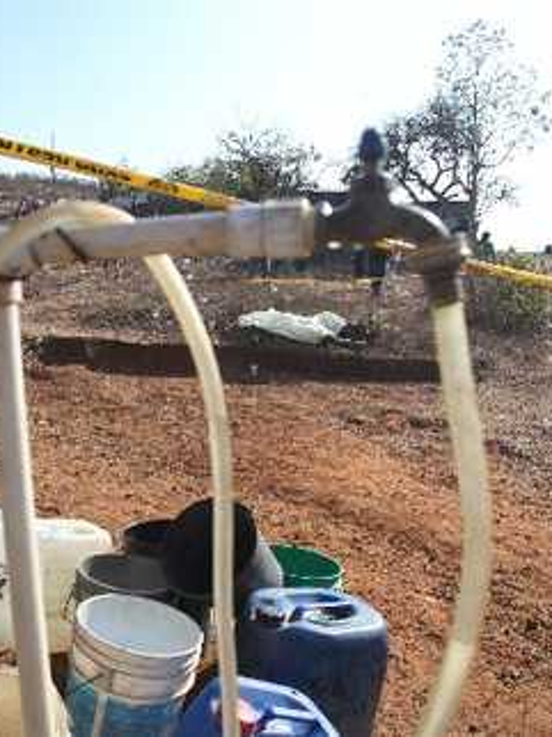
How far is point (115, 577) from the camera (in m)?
3.057
